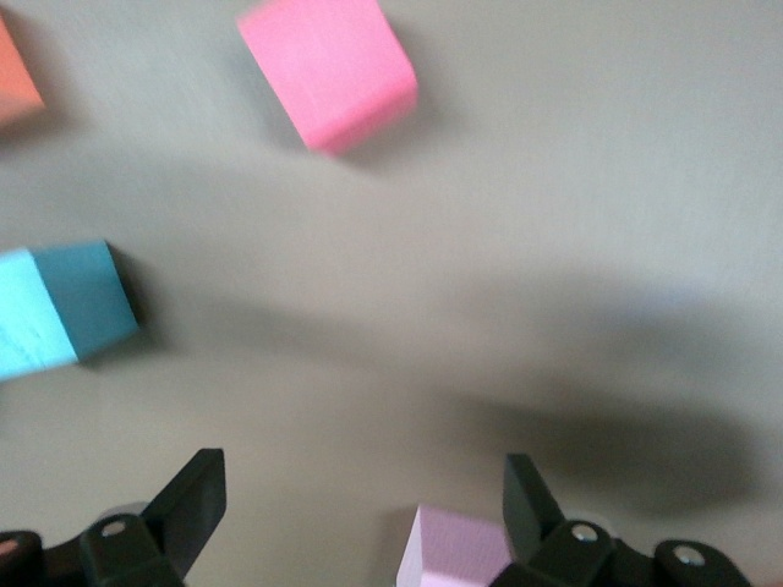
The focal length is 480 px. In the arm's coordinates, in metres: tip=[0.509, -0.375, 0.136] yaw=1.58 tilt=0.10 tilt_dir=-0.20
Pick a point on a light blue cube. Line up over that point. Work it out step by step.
Light blue cube: pixel (64, 302)
Where the gripper would land: (383, 355)
Gap right in the picture ≈ -0.166 m
Gap up in the picture ≈ 0.047 m
Picture right, in the arm's axes = (cos(yaw), sin(yaw)) = (cos(1.58), sin(1.58)) = (-0.009, 1.000)
Picture up, in the arm's axes = (-sin(yaw), cos(yaw)) = (-1.000, -0.009)
Move = gap right × picture right + gap up × picture up = -0.166 × (-0.009, 1.000) + 0.047 × (-1.000, -0.009) = (-0.046, -0.166) m
Target = tip + move = (0.509, -0.375) + (-0.046, -0.166) = (0.463, -0.541) m
Distance to move = √((-0.046)² + (-0.166)²) = 0.172 m
Lined up to begin with (within 0.02 m)? 0.172 ≥ 0.02, so no
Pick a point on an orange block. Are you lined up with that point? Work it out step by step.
Orange block: pixel (20, 98)
Where the gripper would land: (383, 355)
Gap right in the picture ≈ -0.195 m
Gap up in the picture ≈ 0.156 m
Picture right, in the arm's axes = (cos(yaw), sin(yaw)) = (cos(1.58), sin(1.58)) = (-0.009, 1.000)
Picture up, in the arm's axes = (-sin(yaw), cos(yaw)) = (-1.000, -0.009)
Move = gap right × picture right + gap up × picture up = -0.195 × (-0.009, 1.000) + 0.156 × (-1.000, -0.009) = (-0.154, -0.196) m
Target = tip + move = (0.509, -0.375) + (-0.154, -0.196) = (0.355, -0.571) m
Distance to move = √((-0.154)² + (-0.196)²) = 0.249 m
Lined up (within 0.02 m)? 0.249 ≥ 0.02, so no
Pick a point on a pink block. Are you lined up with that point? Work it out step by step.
Pink block: pixel (330, 55)
Where the gripper would land: (383, 355)
Gap right in the picture ≈ -0.017 m
Gap up in the picture ≈ 0.159 m
Picture right, in the arm's axes = (cos(yaw), sin(yaw)) = (cos(1.58), sin(1.58)) = (-0.009, 1.000)
Picture up, in the arm's axes = (-sin(yaw), cos(yaw)) = (-1.000, -0.009)
Move = gap right × picture right + gap up × picture up = -0.017 × (-0.009, 1.000) + 0.159 × (-1.000, -0.009) = (-0.159, -0.018) m
Target = tip + move = (0.509, -0.375) + (-0.159, -0.018) = (0.350, -0.393) m
Distance to move = √((-0.159)² + (-0.018)²) = 0.160 m
Lined up (within 0.02 m)? 0.160 ≥ 0.02, so no
